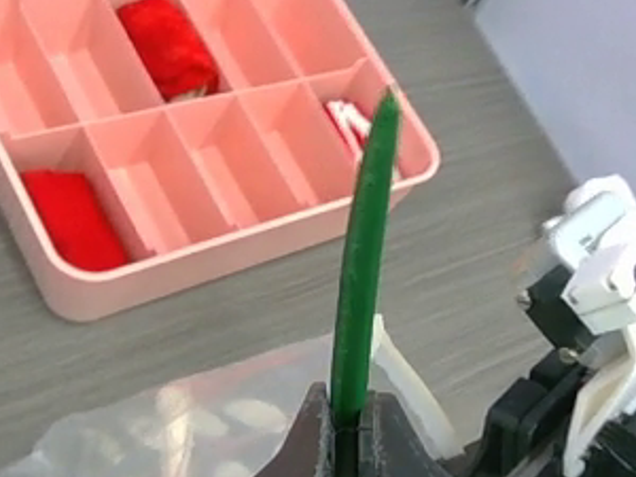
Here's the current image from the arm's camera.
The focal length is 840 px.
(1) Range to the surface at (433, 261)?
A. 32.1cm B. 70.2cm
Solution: B
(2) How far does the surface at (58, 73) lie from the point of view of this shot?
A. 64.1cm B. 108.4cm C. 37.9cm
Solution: A
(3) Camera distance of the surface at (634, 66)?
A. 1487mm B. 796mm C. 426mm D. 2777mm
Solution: B
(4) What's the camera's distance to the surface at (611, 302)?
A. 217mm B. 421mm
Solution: A
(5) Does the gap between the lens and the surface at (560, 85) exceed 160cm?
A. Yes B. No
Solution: B
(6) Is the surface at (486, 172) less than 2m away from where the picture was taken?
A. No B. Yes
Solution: B
